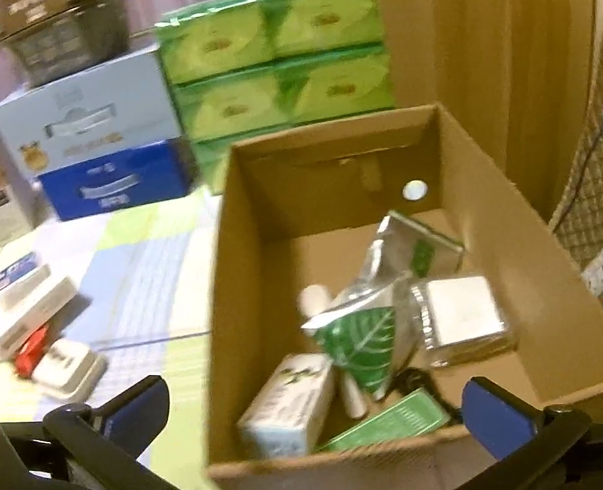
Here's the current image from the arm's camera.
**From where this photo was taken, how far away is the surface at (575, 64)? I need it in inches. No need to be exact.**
29 inches

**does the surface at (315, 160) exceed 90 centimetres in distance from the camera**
no

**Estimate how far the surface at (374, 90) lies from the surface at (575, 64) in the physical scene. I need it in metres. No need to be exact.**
0.53 metres

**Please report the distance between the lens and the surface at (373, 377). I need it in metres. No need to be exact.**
0.33 metres

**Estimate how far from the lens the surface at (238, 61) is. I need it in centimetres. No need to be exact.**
51 centimetres

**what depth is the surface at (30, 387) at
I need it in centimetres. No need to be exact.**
41 centimetres

